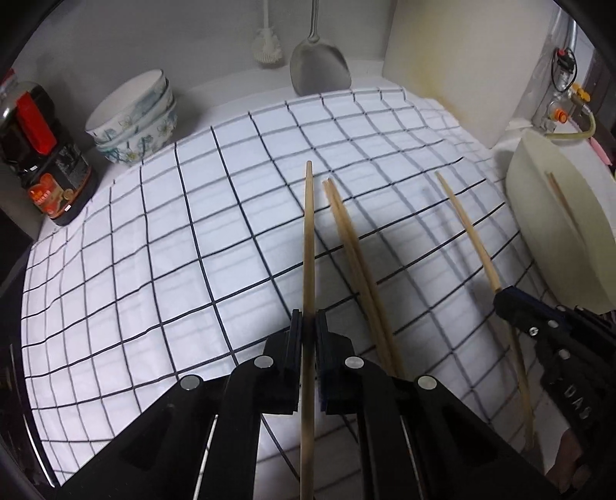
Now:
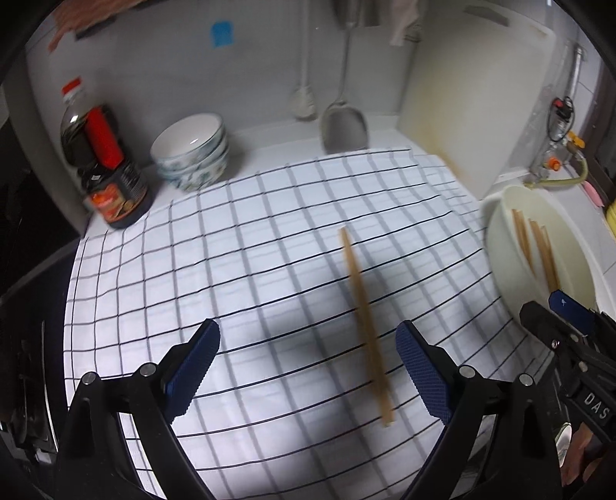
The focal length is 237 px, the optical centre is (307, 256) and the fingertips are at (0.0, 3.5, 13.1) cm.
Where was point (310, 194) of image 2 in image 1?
[281, 143]
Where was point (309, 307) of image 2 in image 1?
[285, 298]
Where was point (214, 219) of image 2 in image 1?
[157, 191]
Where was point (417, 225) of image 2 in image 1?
[426, 173]
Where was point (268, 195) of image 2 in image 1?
[224, 151]
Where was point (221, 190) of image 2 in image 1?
[167, 155]
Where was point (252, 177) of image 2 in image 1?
[204, 133]
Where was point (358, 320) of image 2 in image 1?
[362, 312]
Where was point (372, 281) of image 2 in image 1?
[378, 250]
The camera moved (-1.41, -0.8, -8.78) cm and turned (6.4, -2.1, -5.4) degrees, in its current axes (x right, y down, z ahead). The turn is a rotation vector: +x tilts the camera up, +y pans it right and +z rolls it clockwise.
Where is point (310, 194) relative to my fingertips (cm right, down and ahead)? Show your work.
Match in image 1: (281, 143)
Lens distortion: too large to triangulate
Estimated depth: about 33.6 cm
Right of the camera = (x - centre x) * depth / focal length = (310 - 307) * 33.6 / 237 = 0.4 cm
Down from the camera = (y - centre y) * depth / focal length = (194 - 256) * 33.6 / 237 = -8.8 cm
From the fingertips = (right, down, depth) - fingertips = (0.4, -8.8, 33.6) - (0.0, 3.5, 13.1) = (0.4, -12.3, 20.5) cm
Between the fingers? no
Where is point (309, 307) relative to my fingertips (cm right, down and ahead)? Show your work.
Match in image 1: (285, 298)
Lens distortion: small
Corrected for the turn = (285, 298) rotated by (-6.4, 2.1, 5.4) degrees = (288, 324)
Disparity in x = 288 - 309 = -21 px
Pixels from centre = 288 - 307 = -19 px
Depth = (focal length * move right - pixels from centre * move ahead) / disparity = (237 * (-1.41) - (-19) * (-8.78)) / (-21) = (-334.17 - 166.82) / (-21) = -500.99 / (-21) = 23.9 cm
Right of the camera = (x - centre x) * depth / focal length = (309 - 307) * 23.9 / 237 = 0.2 cm
Down from the camera = (y - centre y) * depth / focal length = (307 - 256) * 23.9 / 237 = 5.1 cm
From the fingertips = (right, down, depth) - fingertips = (0.2, 5.1, 23.9) - (0.0, 3.5, 13.1) = (0.2, 1.6, 10.8) cm
Between the fingers? no
